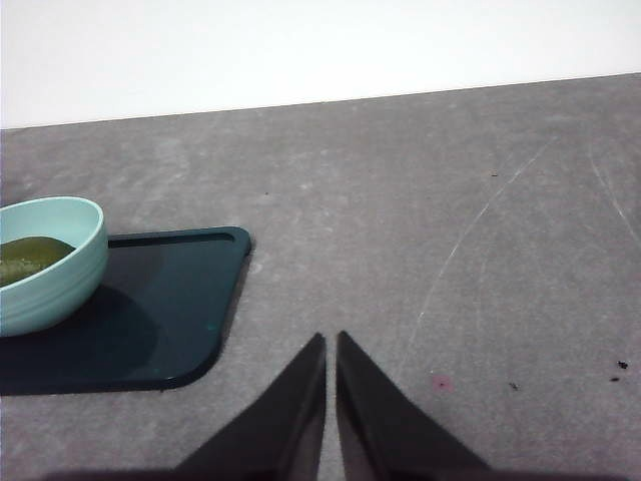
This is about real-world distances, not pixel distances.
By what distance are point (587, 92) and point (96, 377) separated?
0.651 meters

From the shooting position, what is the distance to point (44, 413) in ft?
0.838

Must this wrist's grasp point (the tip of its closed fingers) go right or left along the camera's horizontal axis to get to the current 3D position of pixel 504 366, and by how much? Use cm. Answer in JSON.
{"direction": "right", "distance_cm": 9.7}

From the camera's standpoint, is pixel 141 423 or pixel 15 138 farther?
pixel 15 138

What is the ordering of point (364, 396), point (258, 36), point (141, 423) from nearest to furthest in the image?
point (364, 396) → point (141, 423) → point (258, 36)

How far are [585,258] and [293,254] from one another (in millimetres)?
214

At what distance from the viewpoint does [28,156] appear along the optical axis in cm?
61.1

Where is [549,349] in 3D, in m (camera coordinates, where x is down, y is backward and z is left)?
(0.063, -0.259, -0.126)

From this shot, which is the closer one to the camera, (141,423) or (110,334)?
(141,423)

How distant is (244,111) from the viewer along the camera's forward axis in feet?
2.254

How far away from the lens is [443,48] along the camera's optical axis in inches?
25.34

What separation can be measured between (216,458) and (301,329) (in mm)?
223

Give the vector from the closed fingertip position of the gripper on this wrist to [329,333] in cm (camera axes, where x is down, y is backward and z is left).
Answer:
(3.0, -16.3, 0.1)

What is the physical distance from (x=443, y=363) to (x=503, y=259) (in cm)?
11.2

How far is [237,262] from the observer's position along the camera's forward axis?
349mm

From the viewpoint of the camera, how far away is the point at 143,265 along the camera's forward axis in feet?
1.195

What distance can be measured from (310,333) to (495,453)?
0.405 feet

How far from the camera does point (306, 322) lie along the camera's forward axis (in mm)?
296

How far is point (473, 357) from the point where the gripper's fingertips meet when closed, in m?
0.163

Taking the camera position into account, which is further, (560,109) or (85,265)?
(560,109)

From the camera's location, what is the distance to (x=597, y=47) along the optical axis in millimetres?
637

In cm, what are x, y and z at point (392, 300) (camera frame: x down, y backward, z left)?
(4.1, -30.6, -4.3)

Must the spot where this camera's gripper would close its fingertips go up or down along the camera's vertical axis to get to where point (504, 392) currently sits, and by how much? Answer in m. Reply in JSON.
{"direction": "down", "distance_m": 0.051}

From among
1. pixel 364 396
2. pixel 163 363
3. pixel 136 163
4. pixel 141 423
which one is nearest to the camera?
pixel 364 396

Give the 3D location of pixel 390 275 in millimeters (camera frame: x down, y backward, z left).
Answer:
(26, -329, -45)

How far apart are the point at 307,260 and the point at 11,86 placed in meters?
0.629

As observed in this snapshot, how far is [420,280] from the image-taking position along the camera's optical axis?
0.320m
